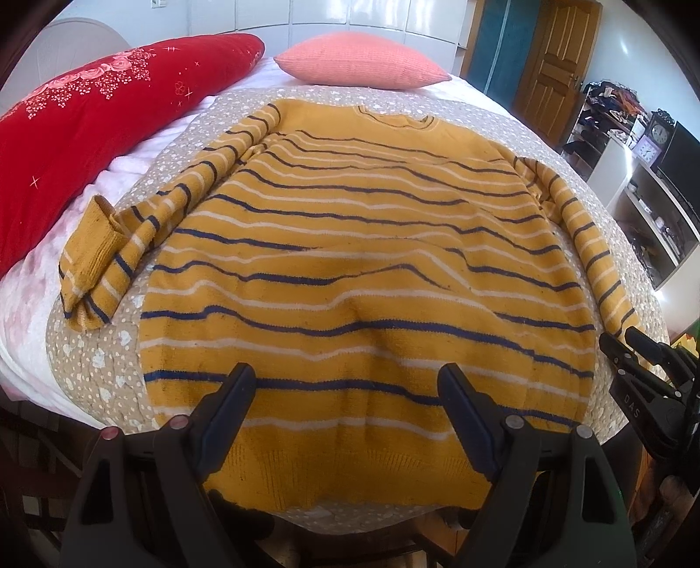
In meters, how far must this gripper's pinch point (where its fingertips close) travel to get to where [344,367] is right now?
0.006

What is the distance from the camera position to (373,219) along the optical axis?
0.217m

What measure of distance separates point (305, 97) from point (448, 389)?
21.64 inches

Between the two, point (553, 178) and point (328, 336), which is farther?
point (553, 178)

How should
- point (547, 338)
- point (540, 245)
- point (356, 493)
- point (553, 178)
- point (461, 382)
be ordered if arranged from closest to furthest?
point (461, 382) → point (356, 493) → point (547, 338) → point (540, 245) → point (553, 178)

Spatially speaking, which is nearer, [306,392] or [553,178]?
[306,392]

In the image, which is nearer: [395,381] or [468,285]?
[395,381]

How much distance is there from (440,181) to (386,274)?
16.3 centimetres

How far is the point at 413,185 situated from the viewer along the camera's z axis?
246 millimetres

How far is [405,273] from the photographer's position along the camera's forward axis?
15.8 cm

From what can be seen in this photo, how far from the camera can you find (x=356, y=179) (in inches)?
9.72

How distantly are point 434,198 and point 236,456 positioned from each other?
26.0cm

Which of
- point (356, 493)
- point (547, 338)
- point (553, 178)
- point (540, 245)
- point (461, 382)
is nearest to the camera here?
point (461, 382)

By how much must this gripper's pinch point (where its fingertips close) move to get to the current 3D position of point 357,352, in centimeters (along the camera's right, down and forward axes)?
(0.6, -0.2, 1.1)

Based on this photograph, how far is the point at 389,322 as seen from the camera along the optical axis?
144mm

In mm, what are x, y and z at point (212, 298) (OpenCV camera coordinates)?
(-80, 4, 147)

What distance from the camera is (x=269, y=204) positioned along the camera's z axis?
0.222 m

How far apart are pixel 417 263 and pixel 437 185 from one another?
0.138 metres

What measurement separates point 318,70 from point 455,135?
14.50 inches

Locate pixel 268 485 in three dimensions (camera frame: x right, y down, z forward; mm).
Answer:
(-41, 101, 109)

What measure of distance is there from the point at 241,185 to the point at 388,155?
177 mm

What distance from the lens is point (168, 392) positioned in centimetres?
12.0

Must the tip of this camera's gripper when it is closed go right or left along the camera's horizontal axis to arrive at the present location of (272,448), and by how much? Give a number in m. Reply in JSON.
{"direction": "left", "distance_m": 0.037}

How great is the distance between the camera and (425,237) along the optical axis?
7.83 inches

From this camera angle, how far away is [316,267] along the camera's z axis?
17.9 centimetres

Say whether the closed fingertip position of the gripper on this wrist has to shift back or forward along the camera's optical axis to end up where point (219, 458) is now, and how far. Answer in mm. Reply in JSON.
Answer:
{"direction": "back", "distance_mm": 64}

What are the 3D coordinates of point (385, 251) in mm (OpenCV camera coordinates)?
(26, -28, 180)
